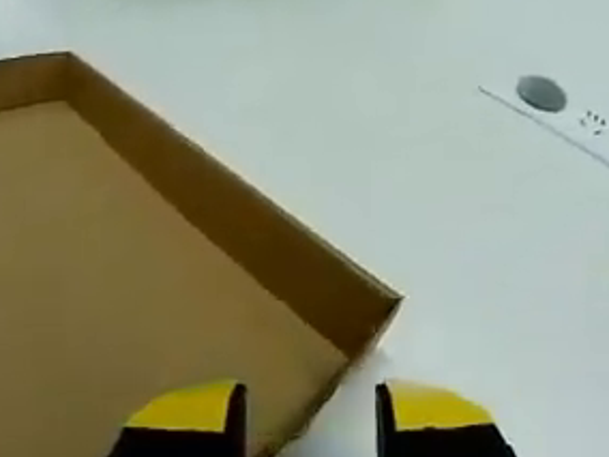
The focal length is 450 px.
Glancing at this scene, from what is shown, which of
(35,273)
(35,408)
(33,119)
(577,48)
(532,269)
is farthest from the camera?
(577,48)

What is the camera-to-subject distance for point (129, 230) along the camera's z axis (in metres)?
0.22

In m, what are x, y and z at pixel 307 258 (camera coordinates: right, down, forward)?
(0.001, 0.013, 0.195)

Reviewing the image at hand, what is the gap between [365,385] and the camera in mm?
198

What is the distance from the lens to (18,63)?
265 millimetres

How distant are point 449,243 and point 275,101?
15.6cm

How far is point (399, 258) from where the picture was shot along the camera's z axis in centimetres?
23.3

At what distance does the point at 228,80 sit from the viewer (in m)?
0.33

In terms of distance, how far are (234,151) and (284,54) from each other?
107 mm

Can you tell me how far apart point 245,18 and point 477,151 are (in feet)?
0.80

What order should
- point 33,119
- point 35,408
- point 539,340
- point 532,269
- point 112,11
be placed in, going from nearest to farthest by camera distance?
1. point 35,408
2. point 539,340
3. point 532,269
4. point 33,119
5. point 112,11

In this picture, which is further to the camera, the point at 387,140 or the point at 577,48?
the point at 577,48

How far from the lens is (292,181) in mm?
268

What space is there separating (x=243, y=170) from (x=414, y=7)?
0.23 metres

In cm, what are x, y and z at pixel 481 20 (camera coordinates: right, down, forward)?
(15.9, -18.3, 35.0)

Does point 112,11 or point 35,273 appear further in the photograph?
point 112,11

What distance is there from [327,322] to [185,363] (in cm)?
6.4

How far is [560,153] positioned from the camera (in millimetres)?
260

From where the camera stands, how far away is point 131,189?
248 mm

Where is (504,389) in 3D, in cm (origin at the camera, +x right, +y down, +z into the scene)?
(9.3, 7.7, 18.8)

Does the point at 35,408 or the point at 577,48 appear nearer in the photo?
the point at 35,408

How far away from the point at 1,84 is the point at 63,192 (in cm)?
12.3

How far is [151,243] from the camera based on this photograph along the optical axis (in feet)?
0.72
